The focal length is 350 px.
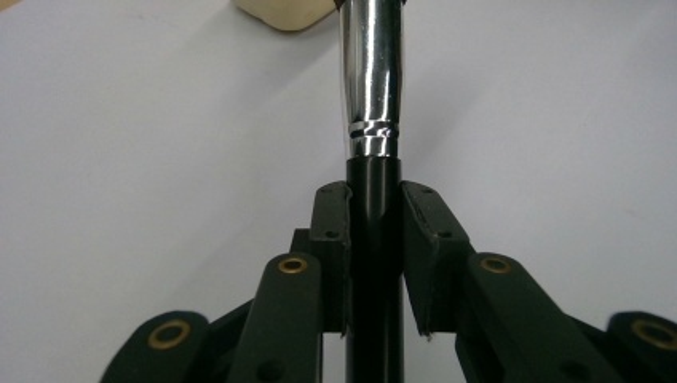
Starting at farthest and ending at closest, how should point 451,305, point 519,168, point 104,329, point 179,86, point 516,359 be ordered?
point 179,86 > point 519,168 > point 104,329 > point 451,305 > point 516,359

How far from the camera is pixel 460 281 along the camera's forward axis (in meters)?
0.072

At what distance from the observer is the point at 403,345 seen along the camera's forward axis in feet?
0.292

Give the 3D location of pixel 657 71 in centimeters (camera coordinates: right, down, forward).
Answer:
(18.7, -7.1, 20.2)

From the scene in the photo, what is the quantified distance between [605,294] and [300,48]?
21.5cm

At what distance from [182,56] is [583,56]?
0.852ft

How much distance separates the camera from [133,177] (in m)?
0.191

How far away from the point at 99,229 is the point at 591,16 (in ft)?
1.068

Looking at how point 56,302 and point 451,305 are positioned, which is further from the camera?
point 56,302

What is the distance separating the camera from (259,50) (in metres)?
0.235

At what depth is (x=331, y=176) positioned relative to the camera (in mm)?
183

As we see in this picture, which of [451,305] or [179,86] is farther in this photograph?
[179,86]

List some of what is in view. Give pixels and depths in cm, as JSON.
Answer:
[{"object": "chrome ferrule", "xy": [371, 88], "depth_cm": 9.1}]

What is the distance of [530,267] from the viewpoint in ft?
0.504

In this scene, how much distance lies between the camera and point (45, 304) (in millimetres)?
160

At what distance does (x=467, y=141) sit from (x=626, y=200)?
3.12 inches

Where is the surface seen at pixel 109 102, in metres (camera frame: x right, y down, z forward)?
(-0.147, -0.057, 0.220)

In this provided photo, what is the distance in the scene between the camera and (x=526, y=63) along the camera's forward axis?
21.3 cm
